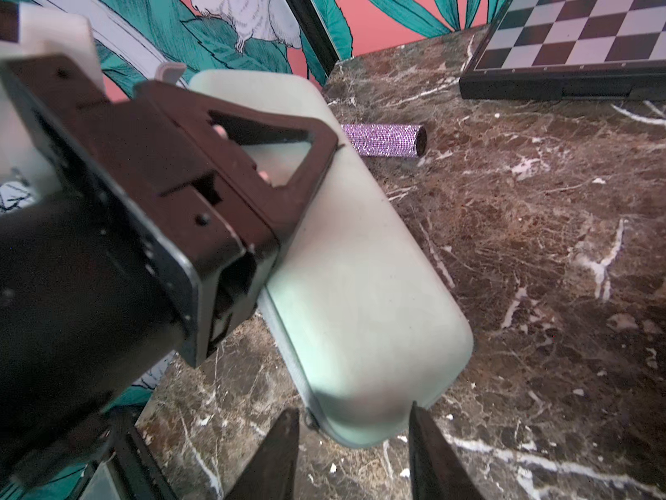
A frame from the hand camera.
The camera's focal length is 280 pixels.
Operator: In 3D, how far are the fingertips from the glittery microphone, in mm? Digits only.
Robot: 350
